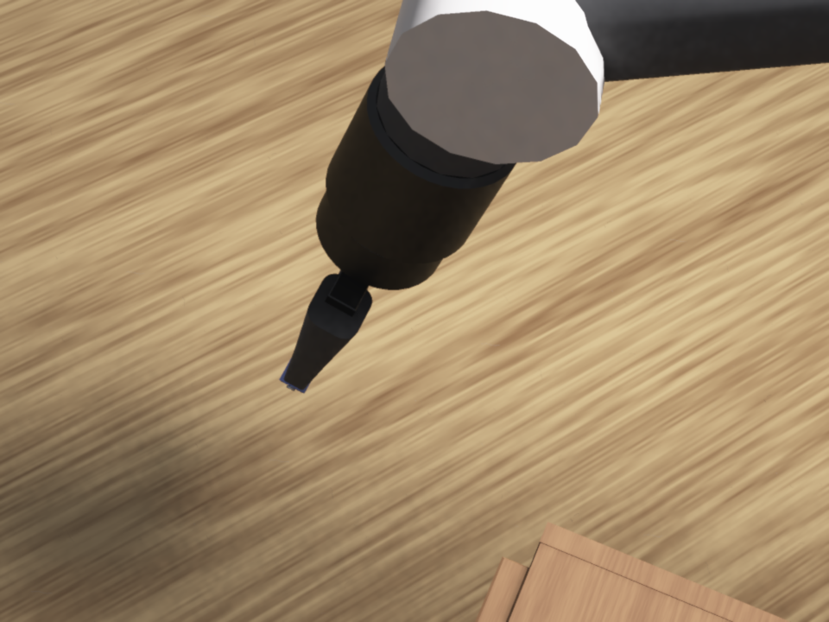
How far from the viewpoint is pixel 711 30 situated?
702 mm

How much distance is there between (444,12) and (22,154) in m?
0.564

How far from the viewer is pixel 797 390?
1184 mm

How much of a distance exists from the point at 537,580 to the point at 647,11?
0.221 m

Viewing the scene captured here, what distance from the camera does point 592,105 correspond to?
2.374 ft

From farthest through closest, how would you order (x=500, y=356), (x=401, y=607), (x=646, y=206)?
1. (x=646, y=206)
2. (x=500, y=356)
3. (x=401, y=607)

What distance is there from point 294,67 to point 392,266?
0.456 meters

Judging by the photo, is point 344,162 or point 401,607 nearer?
point 344,162

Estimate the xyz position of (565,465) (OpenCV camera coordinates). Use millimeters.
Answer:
(87, 89, 1130)

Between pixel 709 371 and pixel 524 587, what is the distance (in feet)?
1.495

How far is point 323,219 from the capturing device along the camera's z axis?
2.825ft

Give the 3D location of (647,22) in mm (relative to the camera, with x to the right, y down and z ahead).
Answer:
(84, -104, 706)

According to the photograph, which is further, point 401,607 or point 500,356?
point 500,356

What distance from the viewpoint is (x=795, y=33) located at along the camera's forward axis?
2.275 ft

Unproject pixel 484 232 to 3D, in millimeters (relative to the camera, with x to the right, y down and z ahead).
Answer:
(44, -49, 1220)

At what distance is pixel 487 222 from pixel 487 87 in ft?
1.639

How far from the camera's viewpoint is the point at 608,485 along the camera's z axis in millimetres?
1126

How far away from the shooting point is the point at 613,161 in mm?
1269

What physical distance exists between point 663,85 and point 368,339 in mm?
300

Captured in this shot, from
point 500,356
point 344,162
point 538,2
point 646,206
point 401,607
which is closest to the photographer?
point 538,2

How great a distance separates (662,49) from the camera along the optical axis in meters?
0.712

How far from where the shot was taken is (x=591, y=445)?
1140 mm
